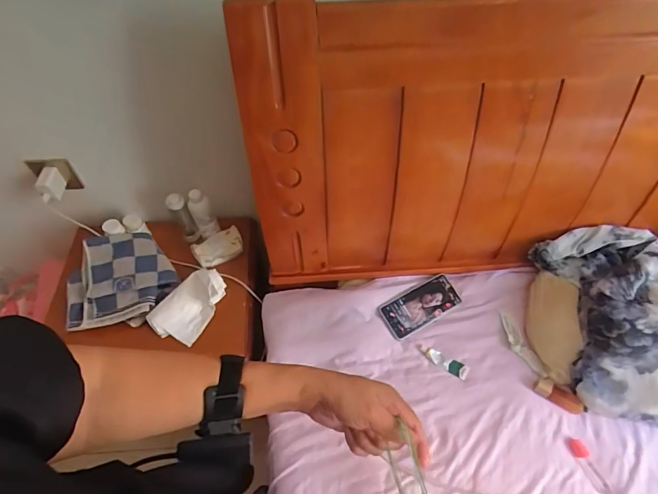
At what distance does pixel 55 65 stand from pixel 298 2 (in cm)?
60.6

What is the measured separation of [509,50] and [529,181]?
264 millimetres

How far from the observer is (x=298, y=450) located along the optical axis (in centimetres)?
71.8

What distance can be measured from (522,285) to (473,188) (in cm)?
24.5

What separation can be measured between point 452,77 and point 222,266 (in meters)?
0.61

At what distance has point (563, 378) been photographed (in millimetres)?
756

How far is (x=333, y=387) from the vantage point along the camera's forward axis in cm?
40.9

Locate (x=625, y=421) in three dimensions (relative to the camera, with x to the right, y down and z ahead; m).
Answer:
(0.518, 0.305, 0.718)

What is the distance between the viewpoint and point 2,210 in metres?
1.06

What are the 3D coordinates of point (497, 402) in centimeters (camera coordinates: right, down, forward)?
(30.1, 28.0, 73.6)

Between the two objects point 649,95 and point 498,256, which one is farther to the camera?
point 498,256

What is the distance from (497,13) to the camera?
55.7 cm

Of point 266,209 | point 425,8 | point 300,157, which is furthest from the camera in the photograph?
point 266,209

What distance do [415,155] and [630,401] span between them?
1.836 feet

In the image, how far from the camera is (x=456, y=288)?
2.829ft

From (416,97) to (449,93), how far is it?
51mm

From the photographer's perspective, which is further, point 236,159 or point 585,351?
point 236,159

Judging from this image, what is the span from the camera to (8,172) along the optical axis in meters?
1.04

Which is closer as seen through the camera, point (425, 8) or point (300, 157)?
point (425, 8)

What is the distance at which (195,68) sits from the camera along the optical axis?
2.185 ft

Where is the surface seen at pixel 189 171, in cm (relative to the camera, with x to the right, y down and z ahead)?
(-33.3, -18.0, 98.7)

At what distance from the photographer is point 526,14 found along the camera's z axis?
556 mm

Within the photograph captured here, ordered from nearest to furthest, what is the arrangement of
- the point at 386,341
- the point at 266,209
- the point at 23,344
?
1. the point at 23,344
2. the point at 266,209
3. the point at 386,341
